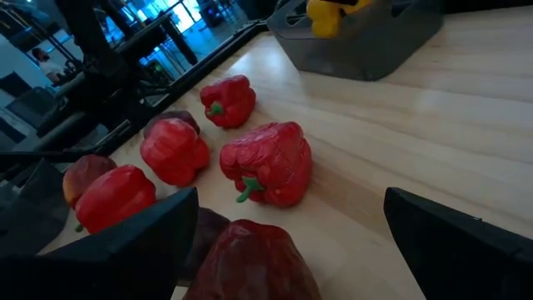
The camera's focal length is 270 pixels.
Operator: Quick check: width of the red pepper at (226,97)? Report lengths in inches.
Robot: 3.0 in.
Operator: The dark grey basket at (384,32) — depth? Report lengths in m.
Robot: 0.267 m.
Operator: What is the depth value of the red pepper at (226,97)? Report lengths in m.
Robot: 0.362 m.
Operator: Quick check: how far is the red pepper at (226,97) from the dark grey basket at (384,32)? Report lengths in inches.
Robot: 7.9 in.
